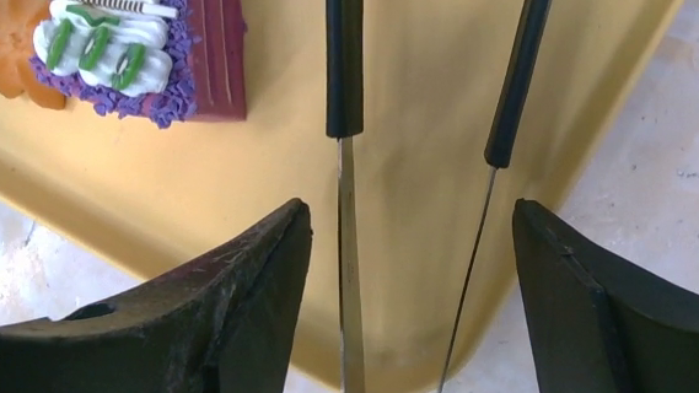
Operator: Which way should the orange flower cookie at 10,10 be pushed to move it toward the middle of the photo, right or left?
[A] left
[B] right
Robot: [B]
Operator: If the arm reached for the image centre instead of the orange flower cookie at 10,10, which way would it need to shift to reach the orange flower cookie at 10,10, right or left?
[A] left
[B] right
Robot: [A]
